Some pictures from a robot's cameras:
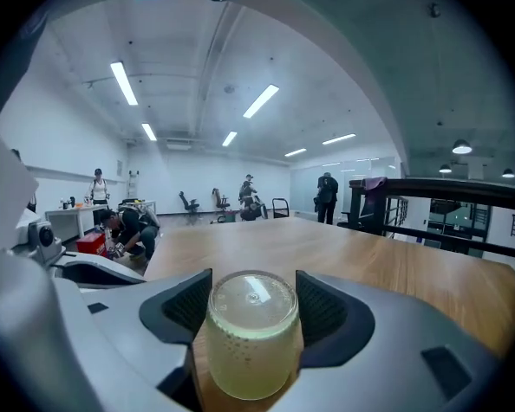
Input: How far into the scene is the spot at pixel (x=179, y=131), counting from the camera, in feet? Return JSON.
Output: {"result_ft": 14}
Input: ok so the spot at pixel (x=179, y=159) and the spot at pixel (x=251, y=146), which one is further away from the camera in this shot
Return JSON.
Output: {"result": "spot at pixel (x=251, y=146)"}
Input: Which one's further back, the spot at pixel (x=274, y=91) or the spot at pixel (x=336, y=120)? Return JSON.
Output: {"result": "spot at pixel (x=336, y=120)"}
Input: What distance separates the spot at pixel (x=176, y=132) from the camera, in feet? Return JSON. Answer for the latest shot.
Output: {"result_ft": 14}
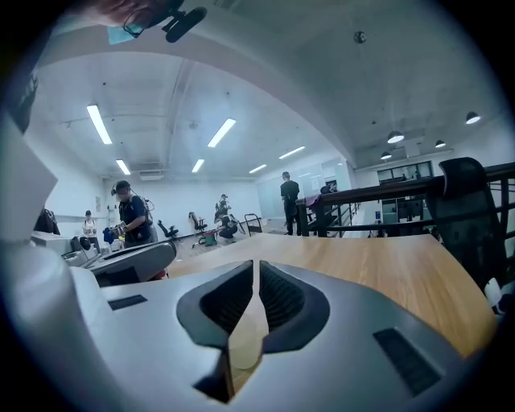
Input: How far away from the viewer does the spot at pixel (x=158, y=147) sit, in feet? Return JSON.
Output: {"result_ft": 11}
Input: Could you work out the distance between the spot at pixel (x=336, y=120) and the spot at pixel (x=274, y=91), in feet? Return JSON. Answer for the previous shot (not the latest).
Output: {"result_ft": 11}
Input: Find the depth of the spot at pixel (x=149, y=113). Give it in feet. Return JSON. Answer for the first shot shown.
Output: {"result_ft": 10}
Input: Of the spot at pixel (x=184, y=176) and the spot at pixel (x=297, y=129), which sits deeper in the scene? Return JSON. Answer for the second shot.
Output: {"result": "spot at pixel (x=184, y=176)"}
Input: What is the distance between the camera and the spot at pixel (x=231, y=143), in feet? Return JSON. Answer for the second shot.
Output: {"result_ft": 15}
